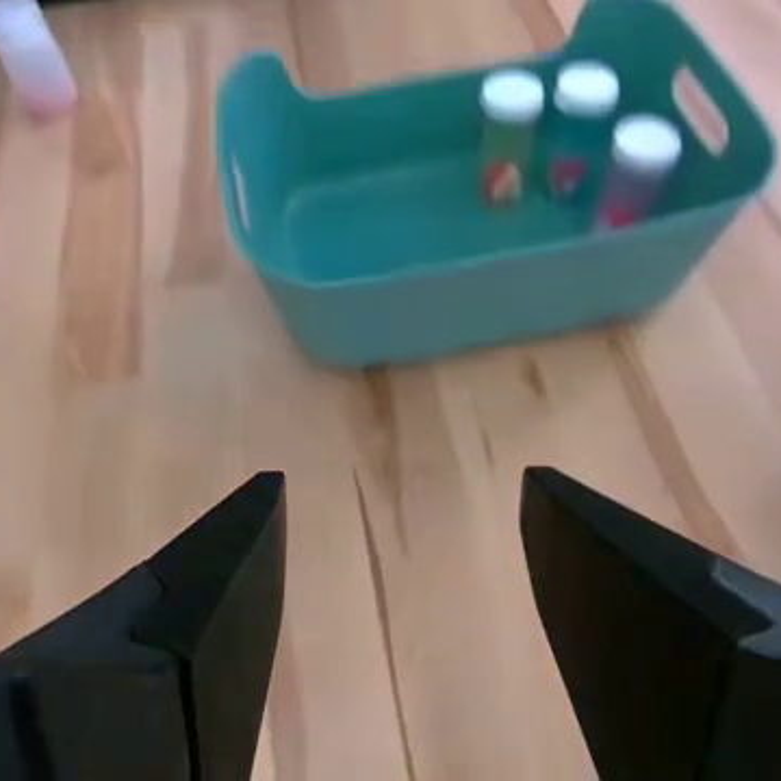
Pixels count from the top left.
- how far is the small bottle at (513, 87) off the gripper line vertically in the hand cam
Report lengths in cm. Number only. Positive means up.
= 7
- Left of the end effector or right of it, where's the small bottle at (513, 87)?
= right
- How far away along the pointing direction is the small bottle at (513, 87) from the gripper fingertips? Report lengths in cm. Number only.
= 24
